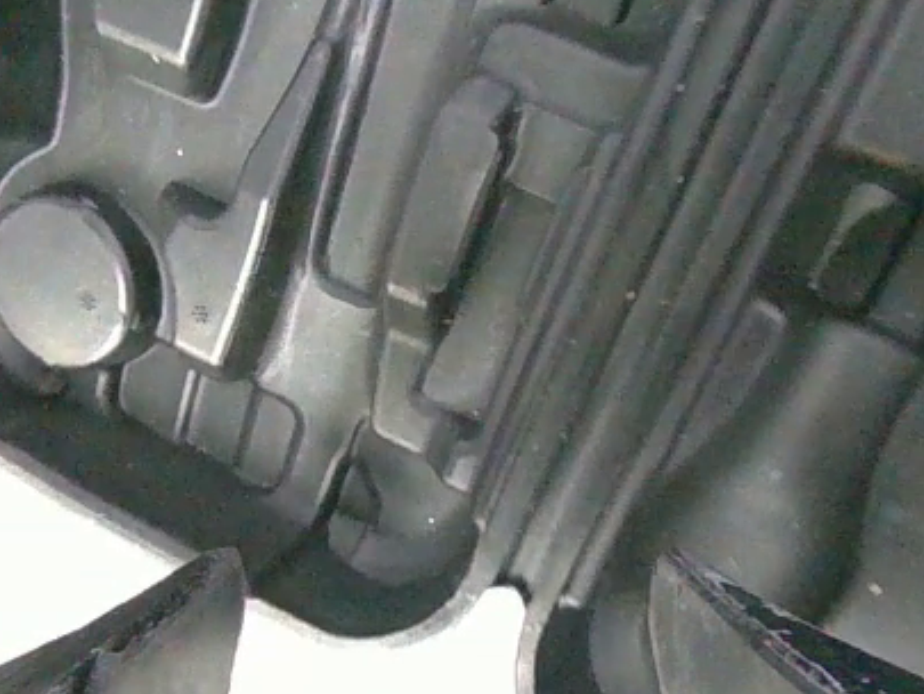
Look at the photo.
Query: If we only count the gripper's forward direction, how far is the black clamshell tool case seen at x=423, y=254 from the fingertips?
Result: The forward distance from the fingertips along the gripper's pointing direction to the black clamshell tool case seen at x=423, y=254 is 0.042 m.
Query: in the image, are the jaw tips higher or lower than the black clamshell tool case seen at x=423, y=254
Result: In the image, the jaw tips appear lower than the black clamshell tool case seen at x=423, y=254.
